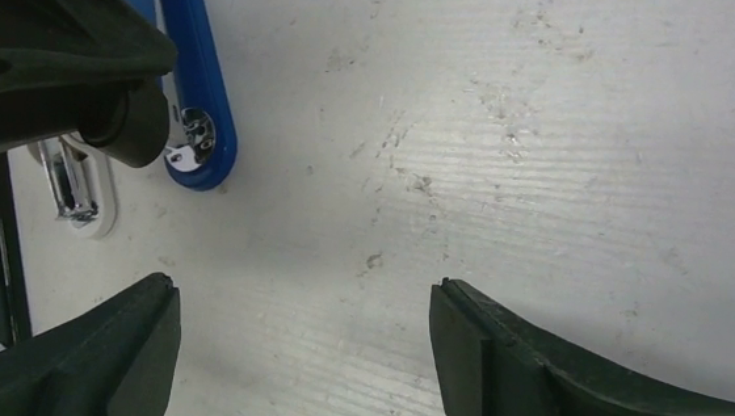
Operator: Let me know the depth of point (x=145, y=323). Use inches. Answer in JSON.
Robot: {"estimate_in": 4.6}
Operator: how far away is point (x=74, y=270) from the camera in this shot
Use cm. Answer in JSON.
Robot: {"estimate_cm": 28.0}
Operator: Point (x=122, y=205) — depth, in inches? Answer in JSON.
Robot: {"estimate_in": 10.6}
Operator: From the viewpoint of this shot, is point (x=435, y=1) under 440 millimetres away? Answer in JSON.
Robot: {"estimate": true}
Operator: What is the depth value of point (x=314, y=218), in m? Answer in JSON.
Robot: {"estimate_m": 0.227}
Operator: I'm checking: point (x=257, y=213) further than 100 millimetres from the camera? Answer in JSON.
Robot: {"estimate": true}
